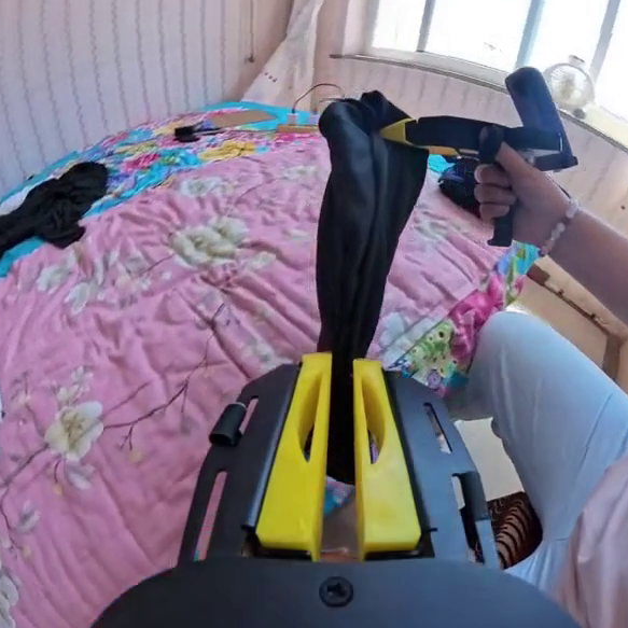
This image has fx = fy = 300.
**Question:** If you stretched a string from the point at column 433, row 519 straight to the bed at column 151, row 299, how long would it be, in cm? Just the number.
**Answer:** 61.7

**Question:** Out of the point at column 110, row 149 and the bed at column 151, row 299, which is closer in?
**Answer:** bed at column 151, row 299

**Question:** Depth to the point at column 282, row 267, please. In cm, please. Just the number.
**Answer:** 59.7

